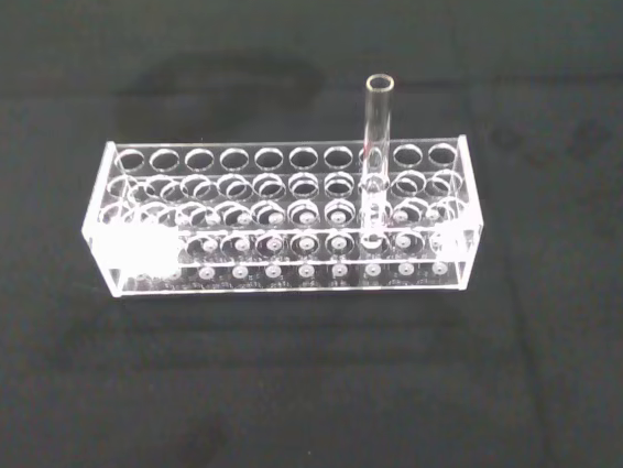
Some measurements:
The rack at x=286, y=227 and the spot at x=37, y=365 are 0.18 meters apart.
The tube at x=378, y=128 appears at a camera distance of 0.41 meters.
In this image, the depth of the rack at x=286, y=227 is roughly 0.45 meters.
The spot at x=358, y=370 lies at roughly 0.44 meters from the camera.
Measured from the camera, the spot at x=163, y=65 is 0.63 meters away.
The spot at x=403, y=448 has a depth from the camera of 0.40 meters.
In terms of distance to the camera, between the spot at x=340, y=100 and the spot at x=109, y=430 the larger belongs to the spot at x=340, y=100.
